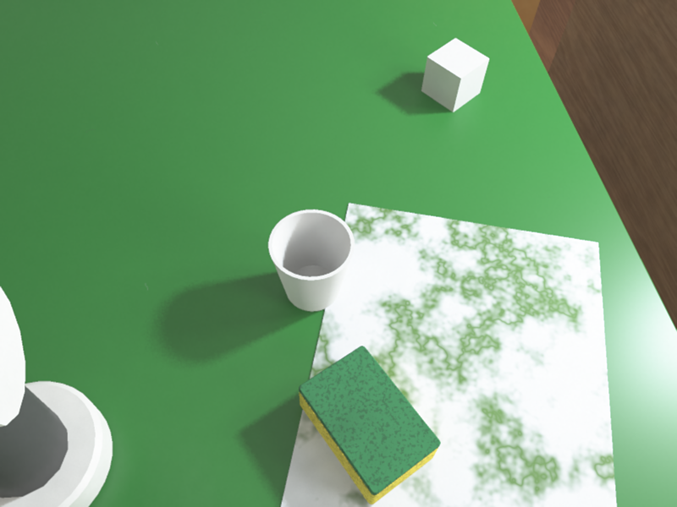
Input: Is the block at (454, 74) in excess of 990 millimetres from the lens? Reply YES or NO.
Output: NO
Input: From where this photo was taken, how far away is the cup at (311, 256)? Answer in millimeters.
Output: 588
Input: how far pixel (52, 437) from the block at (454, 74)
Answer in millimeters.
Output: 545
